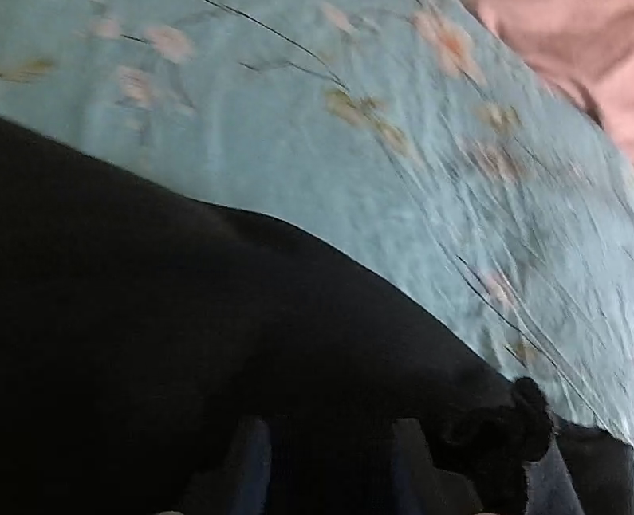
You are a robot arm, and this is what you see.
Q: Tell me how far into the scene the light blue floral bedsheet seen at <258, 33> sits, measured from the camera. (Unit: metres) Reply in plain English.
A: Measured from the camera, the light blue floral bedsheet seen at <258, 33> is 0.286 metres away.
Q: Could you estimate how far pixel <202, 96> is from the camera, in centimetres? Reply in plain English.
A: Measured from the camera, pixel <202, 96> is 23.3 centimetres away.
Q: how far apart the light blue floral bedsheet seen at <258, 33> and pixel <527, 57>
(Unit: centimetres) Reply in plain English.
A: Pixel <527, 57> lies at a distance from the light blue floral bedsheet seen at <258, 33> of about 47.6 centimetres.
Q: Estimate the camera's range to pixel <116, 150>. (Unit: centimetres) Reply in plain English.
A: Along the camera's viewing axis, pixel <116, 150> is 18.9 centimetres out.
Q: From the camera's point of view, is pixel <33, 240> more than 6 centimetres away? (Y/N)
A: Y.
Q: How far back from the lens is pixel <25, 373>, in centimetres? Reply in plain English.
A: The depth of pixel <25, 373> is 10.8 centimetres.
